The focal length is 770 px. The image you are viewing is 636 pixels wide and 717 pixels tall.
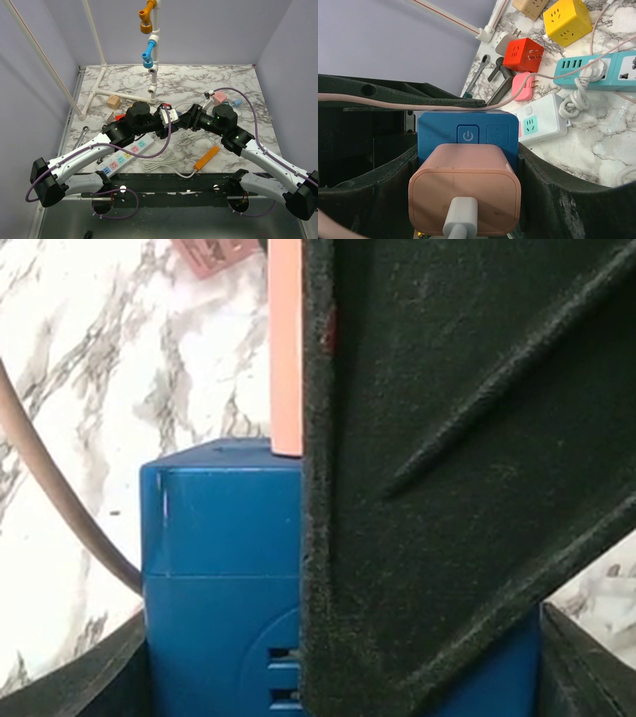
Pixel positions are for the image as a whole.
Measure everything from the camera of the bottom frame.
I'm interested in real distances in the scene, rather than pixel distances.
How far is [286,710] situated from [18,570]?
41.4 cm

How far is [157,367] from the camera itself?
51.9 centimetres

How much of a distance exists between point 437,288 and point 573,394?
2.1cm

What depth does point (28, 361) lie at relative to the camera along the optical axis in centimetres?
55.6

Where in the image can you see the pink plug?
[288,340]

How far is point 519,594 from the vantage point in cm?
9.6

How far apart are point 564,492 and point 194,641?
0.06 meters

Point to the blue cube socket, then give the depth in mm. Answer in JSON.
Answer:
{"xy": [228, 654], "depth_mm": 111}

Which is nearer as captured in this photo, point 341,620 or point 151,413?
point 341,620

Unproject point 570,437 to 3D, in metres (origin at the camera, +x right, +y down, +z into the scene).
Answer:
(0.032, -0.005, 0.094)

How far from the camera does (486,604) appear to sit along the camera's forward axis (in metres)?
0.10

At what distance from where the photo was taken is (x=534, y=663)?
11.2cm

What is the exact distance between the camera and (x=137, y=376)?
52.0 centimetres

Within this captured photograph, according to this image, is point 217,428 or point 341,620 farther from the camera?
point 217,428

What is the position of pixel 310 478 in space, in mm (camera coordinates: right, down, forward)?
(-1, 0, 97)

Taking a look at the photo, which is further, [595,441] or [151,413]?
[151,413]

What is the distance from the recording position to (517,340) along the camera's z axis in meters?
0.09

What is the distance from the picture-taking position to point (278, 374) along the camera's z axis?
118 millimetres
